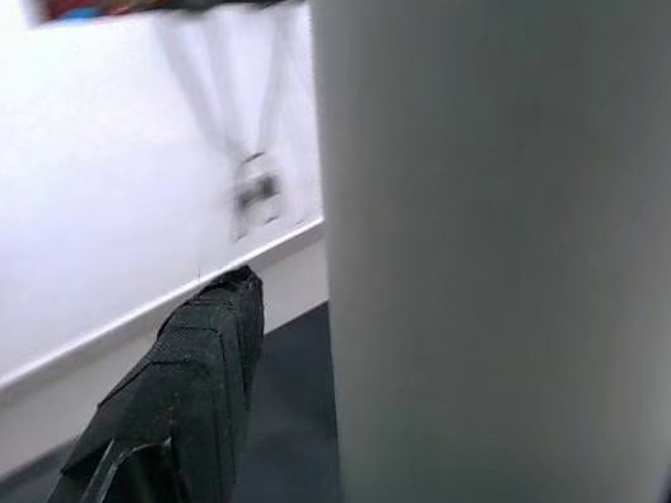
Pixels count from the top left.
- What depth would a depth sensor at the camera report for the point at 551,73? Give it in cm.
- Approximately 2.9 cm.
- how far away is the point at 200,340 from the camera in this shot
Give it in cm.
- Approximately 7.5 cm.
- I want to know how far the point at 224,324 is from the camera. Give it in cm.
- Approximately 8.0 cm.
- How far back from the lens is the point at 96,418? Give it in cm.
- Approximately 6.5 cm.
